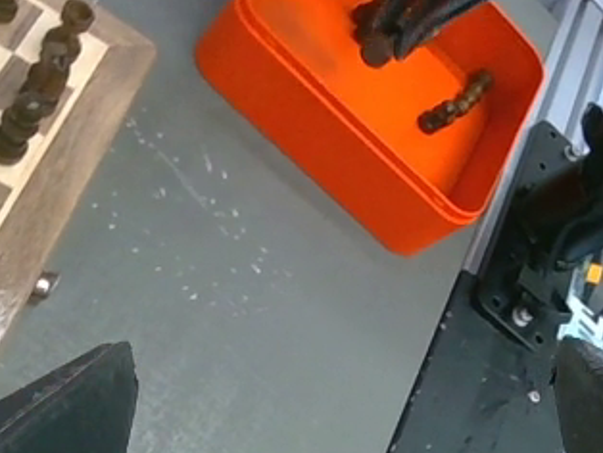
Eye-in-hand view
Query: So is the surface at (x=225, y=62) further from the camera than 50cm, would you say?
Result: no
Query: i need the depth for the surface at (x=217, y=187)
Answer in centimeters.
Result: The camera is 41.1cm from the surface at (x=217, y=187).
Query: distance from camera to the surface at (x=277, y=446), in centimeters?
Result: Approximately 36.7cm.
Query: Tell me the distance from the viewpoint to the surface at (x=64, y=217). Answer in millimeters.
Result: Close to 330mm.
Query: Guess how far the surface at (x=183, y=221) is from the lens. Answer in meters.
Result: The depth is 0.390m.
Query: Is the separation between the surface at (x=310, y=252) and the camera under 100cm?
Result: yes
